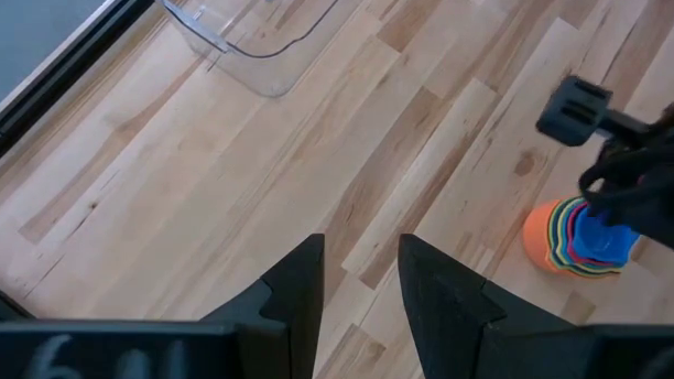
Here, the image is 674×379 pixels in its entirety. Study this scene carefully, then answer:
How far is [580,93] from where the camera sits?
0.25m

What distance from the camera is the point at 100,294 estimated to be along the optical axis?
1.178ft

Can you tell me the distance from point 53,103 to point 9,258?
17.1 cm

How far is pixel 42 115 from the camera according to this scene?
388 millimetres

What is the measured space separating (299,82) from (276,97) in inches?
1.27

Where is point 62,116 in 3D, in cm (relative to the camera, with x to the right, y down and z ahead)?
(-30.6, -8.1, 39.0)

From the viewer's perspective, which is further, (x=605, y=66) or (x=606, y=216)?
(x=605, y=66)

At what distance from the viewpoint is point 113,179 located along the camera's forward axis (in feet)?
1.25

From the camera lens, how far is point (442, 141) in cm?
41.9

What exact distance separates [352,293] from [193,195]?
20.2 centimetres

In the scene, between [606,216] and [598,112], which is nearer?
[598,112]

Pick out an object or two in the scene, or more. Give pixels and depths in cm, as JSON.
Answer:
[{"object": "basket", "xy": [254, 32], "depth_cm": 42.6}]

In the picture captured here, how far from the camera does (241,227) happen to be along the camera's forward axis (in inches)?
15.07

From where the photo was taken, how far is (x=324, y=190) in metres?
0.40

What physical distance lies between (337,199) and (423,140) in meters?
0.12

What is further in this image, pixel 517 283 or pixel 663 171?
pixel 517 283

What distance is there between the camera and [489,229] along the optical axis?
15.87 inches

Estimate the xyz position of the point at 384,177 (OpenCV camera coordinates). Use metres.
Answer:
(0.054, -0.013, 0.405)
